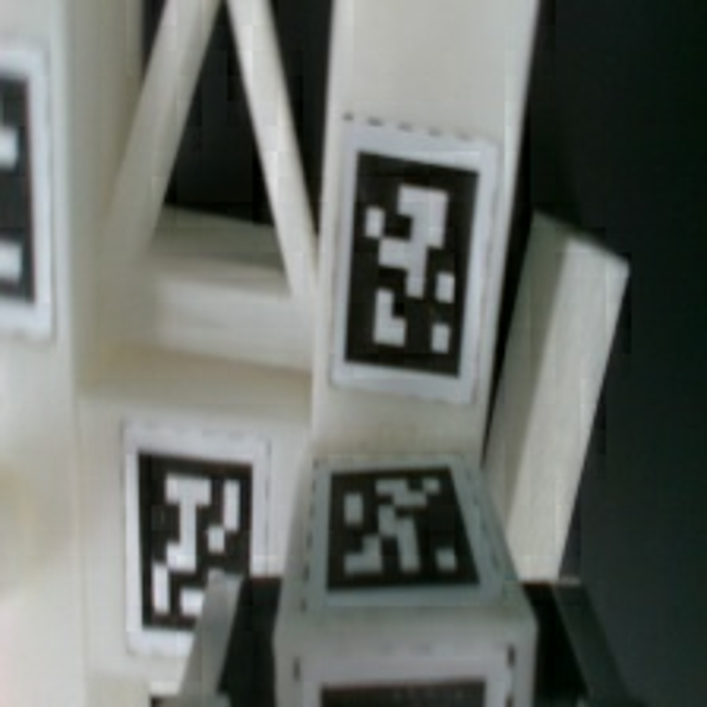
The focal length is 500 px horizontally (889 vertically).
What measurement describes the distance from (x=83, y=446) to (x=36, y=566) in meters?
0.017

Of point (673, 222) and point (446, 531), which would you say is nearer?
point (446, 531)

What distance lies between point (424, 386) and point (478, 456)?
0.012 metres

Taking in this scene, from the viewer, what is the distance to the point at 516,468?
0.536 feet

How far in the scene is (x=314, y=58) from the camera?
0.171 metres

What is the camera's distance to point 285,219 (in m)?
0.087

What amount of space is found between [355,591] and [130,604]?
5.1 cm

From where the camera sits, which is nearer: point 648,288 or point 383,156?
point 383,156

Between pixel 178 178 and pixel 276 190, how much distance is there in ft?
0.341

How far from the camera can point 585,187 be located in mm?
179

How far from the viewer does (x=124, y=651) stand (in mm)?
93

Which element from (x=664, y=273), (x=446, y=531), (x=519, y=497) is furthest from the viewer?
(x=664, y=273)

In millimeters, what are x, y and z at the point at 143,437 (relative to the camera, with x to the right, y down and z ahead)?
(-37, 9, 85)

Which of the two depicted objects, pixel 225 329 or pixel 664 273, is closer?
pixel 225 329

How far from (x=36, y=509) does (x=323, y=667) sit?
60mm

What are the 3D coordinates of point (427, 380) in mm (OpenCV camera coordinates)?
(12, 3, 83)

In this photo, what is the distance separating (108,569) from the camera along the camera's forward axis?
90mm

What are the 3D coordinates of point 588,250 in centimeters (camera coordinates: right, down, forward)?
(7.0, -1.7, 15.3)

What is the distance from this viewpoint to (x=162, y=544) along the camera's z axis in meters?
0.089

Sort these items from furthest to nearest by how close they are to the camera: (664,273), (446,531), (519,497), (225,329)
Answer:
(664,273) → (519,497) → (225,329) → (446,531)

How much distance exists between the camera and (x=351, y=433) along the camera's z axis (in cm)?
8.5

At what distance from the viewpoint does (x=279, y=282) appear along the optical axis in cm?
9.1
